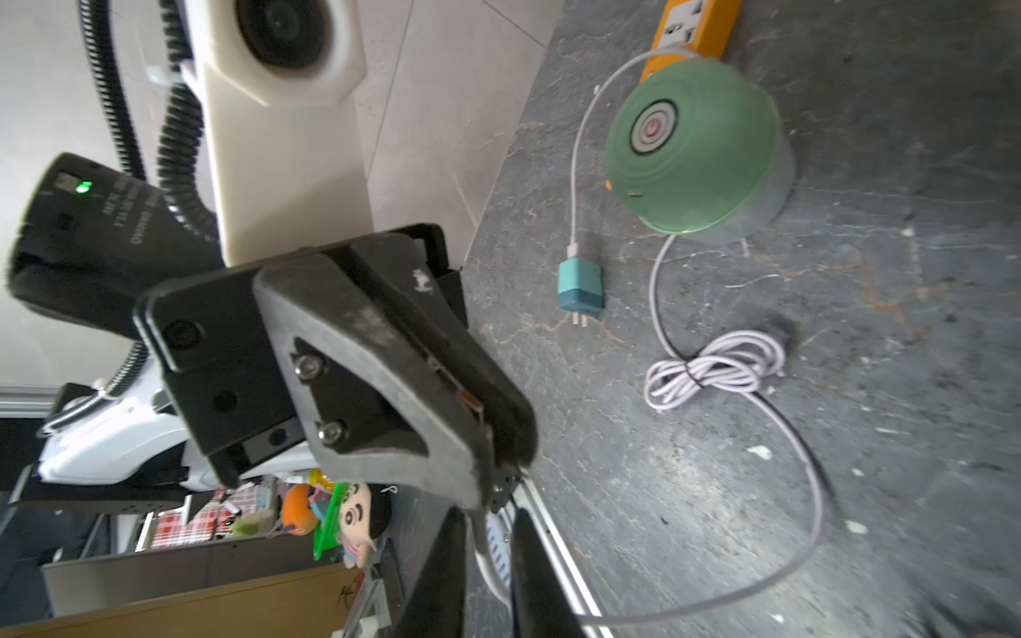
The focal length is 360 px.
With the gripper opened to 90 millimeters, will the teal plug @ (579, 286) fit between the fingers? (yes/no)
Yes
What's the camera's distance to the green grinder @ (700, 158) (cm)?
18.5
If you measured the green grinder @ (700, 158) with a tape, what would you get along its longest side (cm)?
12.2
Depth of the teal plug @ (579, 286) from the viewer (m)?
0.348
